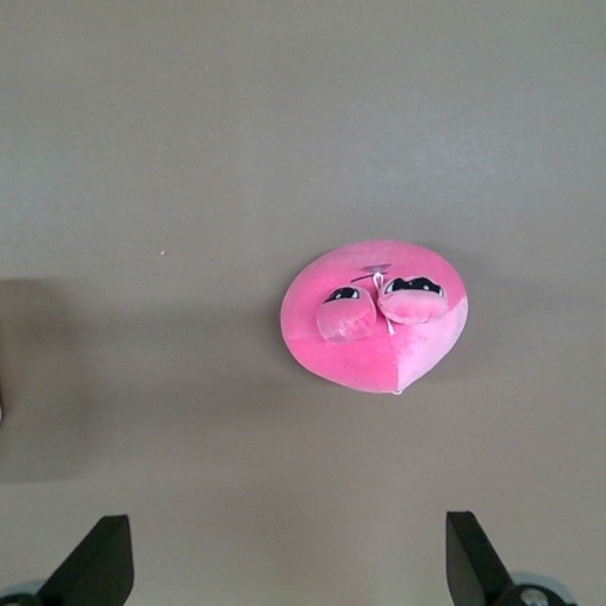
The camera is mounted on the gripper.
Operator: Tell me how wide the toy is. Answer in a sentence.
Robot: To fit around the toy, the fingers should spread 6.6 in.
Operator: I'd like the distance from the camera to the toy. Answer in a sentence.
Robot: From the lens, the toy is about 17.1 in away.
